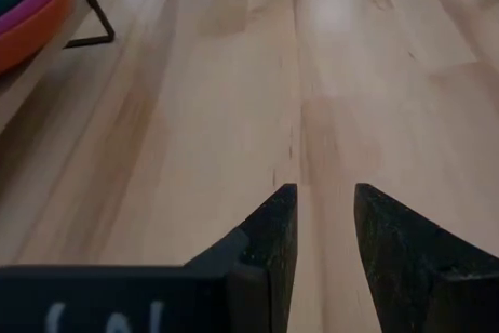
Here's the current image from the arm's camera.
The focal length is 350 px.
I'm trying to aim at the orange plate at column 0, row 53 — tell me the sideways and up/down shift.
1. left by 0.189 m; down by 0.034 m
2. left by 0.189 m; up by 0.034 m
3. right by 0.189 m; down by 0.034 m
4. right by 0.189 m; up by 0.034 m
2
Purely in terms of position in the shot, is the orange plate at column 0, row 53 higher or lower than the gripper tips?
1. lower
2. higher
2
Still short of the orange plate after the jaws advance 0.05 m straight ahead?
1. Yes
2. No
1
